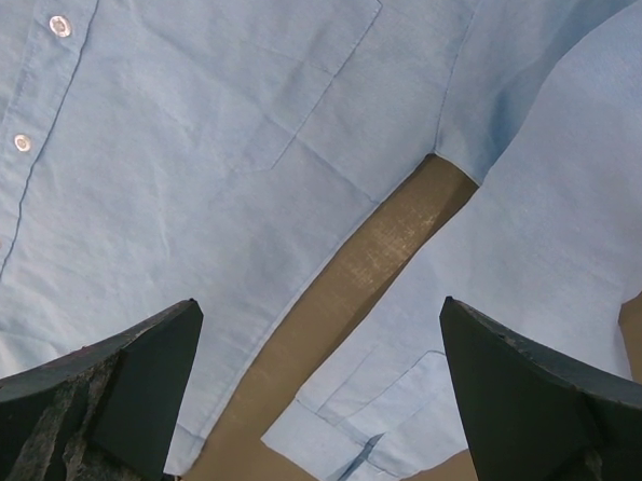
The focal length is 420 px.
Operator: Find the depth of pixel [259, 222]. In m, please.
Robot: Pixel [259, 222] sits about 0.287 meters away.
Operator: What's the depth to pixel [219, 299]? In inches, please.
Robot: Somewhere near 12.2 inches.
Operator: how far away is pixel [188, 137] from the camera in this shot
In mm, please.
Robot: The camera is 276 millimeters from pixel [188, 137].
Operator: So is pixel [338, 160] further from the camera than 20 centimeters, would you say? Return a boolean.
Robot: True
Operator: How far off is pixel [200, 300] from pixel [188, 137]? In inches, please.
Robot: Around 4.6 inches, point to point.
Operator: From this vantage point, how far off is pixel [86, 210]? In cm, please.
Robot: Pixel [86, 210] sits about 30.6 centimeters away.
